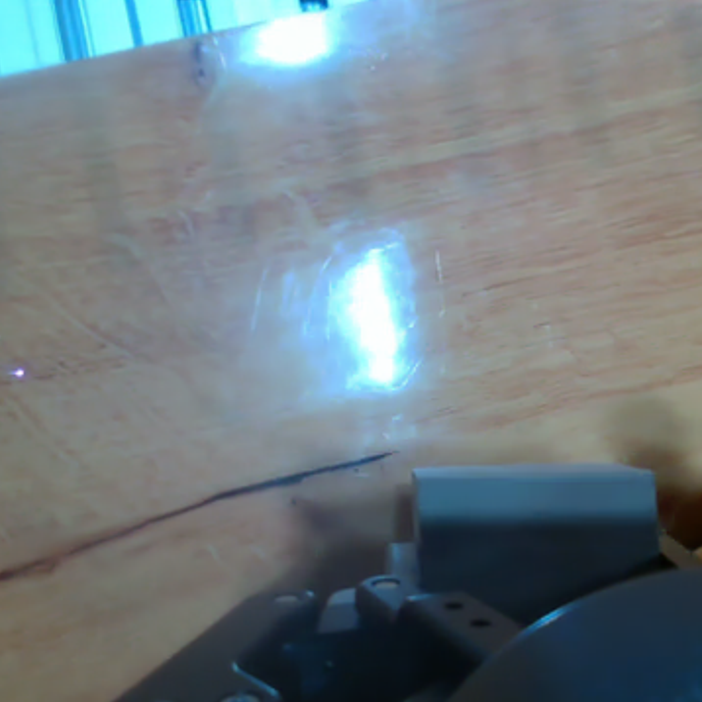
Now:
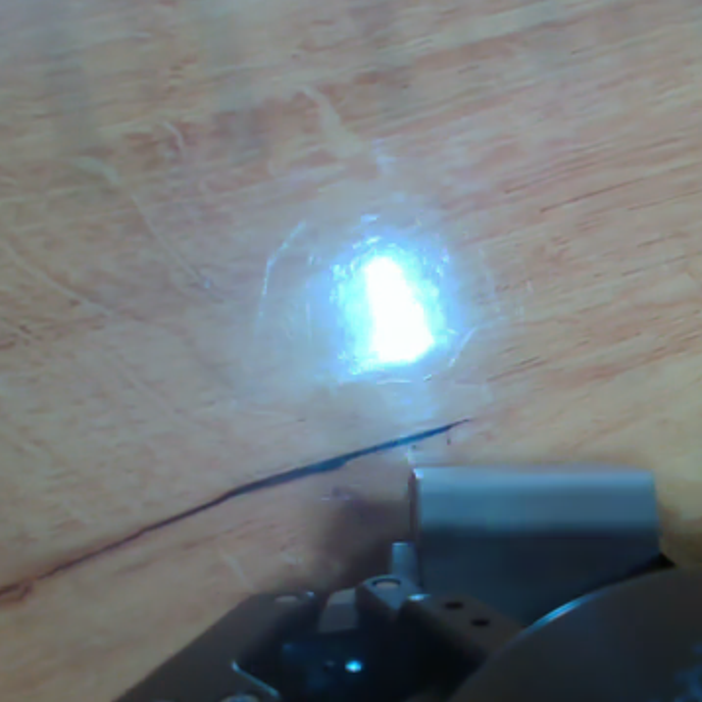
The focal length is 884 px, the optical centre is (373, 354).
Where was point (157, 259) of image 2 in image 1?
[167, 316]
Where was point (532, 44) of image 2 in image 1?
[462, 167]
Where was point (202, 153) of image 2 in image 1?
[206, 236]
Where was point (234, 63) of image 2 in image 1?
[234, 168]
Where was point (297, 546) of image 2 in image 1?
[262, 540]
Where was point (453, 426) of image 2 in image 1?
[386, 456]
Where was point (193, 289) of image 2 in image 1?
[193, 340]
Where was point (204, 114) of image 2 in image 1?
[209, 206]
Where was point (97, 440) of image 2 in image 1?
[113, 452]
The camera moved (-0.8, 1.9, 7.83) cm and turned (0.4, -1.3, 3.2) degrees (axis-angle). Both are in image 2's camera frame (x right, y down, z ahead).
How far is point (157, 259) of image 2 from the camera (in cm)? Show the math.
Same point in image 1: (167, 316)
Lens distortion: small
Corrected for the turn = (167, 316) rotated by (-0.4, 1.3, -3.2) degrees = (186, 333)
Parallax in y = 333 − 259 = 74 px
Pixels from centre = 333 − 354 = -21 px
Depth = (focal length × move down − pixels from centre × move ahead) ÷ parallax = (884 × 1.9 − (-21) × 7.83) ÷ 74 = (1679.6 − (-164.43)) ÷ 74 = 1844.03 ÷ 74 = 24.9 cm
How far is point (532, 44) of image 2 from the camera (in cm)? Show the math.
Same point in image 1: (462, 167)
Lens distortion: small
Corrected for the turn = (462, 167) rotated by (-0.4, 1.3, -3.2) degrees = (472, 168)
Parallax in y = 168 − 44 = 124 px
Pixels from centre = 168 − 354 = -186 px
Depth = (focal length × move down − pixels from centre × move ahead) ÷ parallax = (884 × 1.9 − (-186) × 7.83) ÷ 124 = (1679.6 − (-1456.38)) ÷ 124 = 3135.98 ÷ 124 = 25.3 cm
